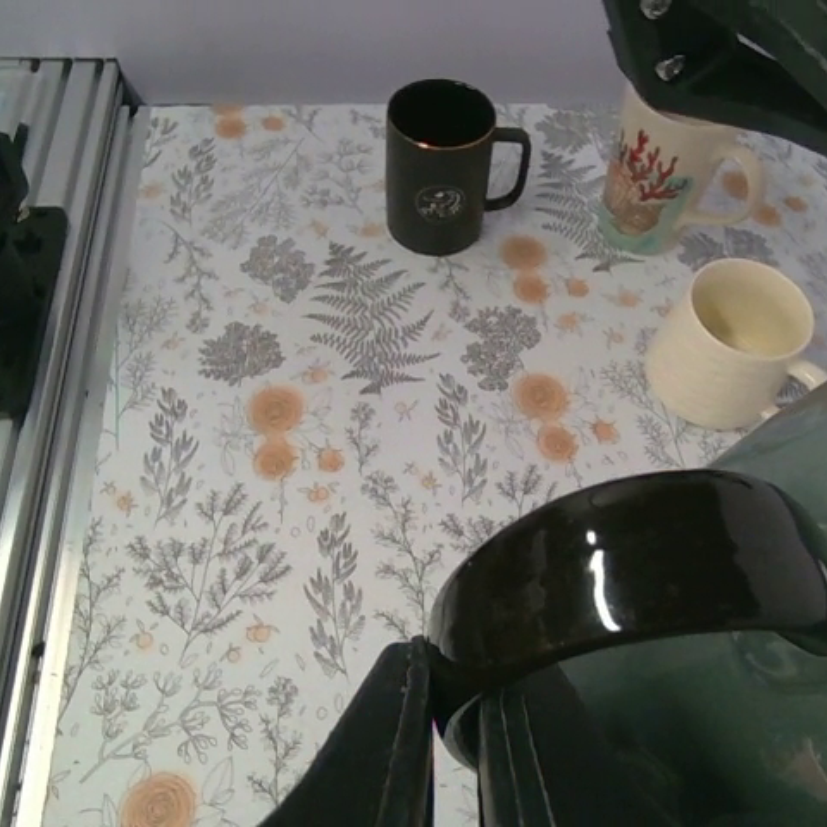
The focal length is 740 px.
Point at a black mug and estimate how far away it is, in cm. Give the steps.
Position in the image: (428, 228)
Endpoints: (458, 81), (458, 250)
Span in pixels = 250 − 81 = 169 px
Actual span ≈ 12.9 cm
Distance = focal length × actual span / span in pixels = 740 × 12.9 / 169 = 56.5 cm
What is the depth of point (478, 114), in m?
0.565
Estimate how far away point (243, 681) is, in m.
0.437
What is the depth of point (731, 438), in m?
0.553
